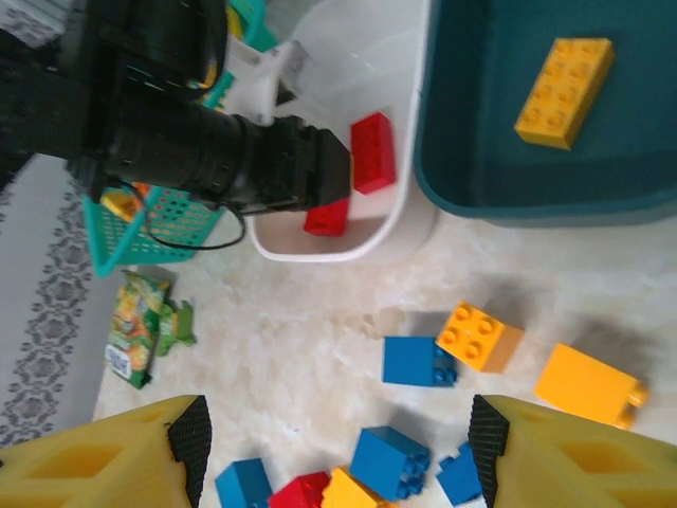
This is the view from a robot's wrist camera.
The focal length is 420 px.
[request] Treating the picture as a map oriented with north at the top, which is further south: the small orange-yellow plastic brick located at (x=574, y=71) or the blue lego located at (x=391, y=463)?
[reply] the blue lego
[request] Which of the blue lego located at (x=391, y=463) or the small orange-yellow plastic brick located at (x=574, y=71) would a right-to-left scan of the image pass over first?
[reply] the small orange-yellow plastic brick
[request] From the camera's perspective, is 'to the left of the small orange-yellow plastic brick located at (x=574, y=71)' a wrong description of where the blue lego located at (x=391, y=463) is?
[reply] no
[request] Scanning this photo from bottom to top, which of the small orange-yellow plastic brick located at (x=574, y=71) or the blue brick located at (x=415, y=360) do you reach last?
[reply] the small orange-yellow plastic brick
